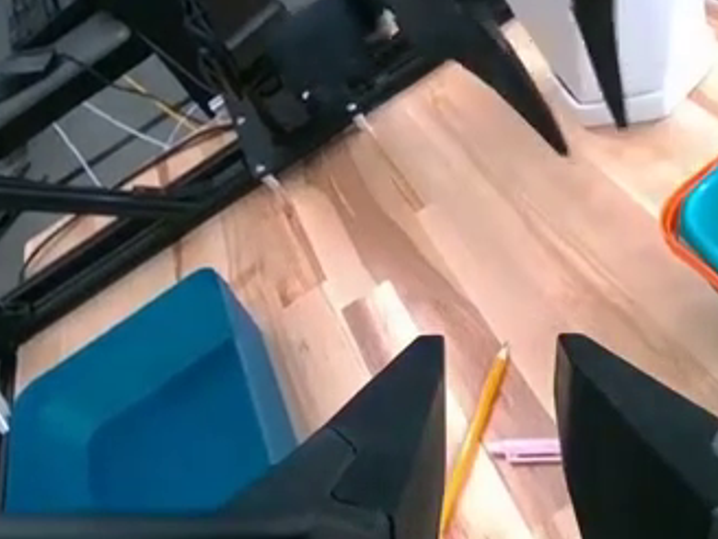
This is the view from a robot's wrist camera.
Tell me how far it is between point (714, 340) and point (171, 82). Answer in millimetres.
914
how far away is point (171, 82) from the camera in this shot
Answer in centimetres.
109.7
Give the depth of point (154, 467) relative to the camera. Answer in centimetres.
56.0
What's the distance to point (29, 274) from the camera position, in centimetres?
82.6
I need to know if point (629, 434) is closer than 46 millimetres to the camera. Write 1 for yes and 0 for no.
0
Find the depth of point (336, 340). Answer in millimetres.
545
